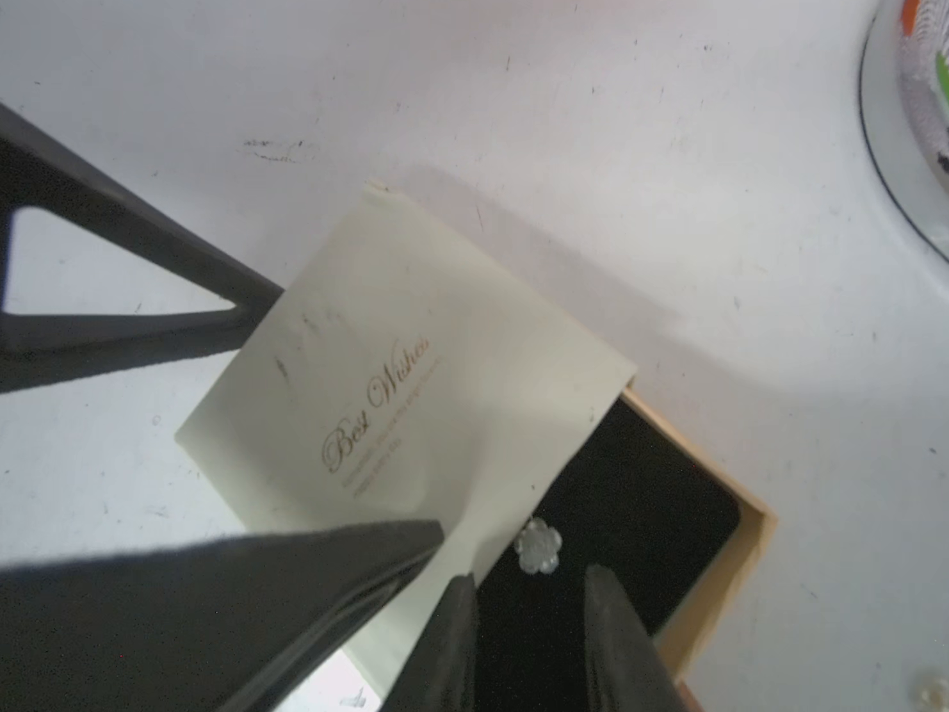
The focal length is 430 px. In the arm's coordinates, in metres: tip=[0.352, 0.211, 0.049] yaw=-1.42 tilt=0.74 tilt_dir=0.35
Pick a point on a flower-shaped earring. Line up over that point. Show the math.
Flower-shaped earring: at (539, 547)
Where the gripper would land: (519, 561)
Offset right in the image ≈ 0.007 m
Offset up in the image ≈ 0.004 m
Image right, in the arm's axes = (cos(yaw), sin(yaw)) = (cos(-1.42), sin(-1.42)) = (0.150, -0.989)
Image up, in the arm's axes = (-sin(yaw), cos(yaw)) = (0.989, 0.150)
Move = offset right × image right + offset up × image up = 0.007 × (0.150, -0.989) + 0.004 × (0.989, 0.150) = (0.005, -0.006) m
Target = tip + move = (0.352, 0.211) + (0.005, -0.006) = (0.357, 0.205) m
Distance to move = √(0.005² + (-0.006)²) = 0.008 m
Lined up to begin with (within 0.02 m)? 0.008 < 0.02, so yes
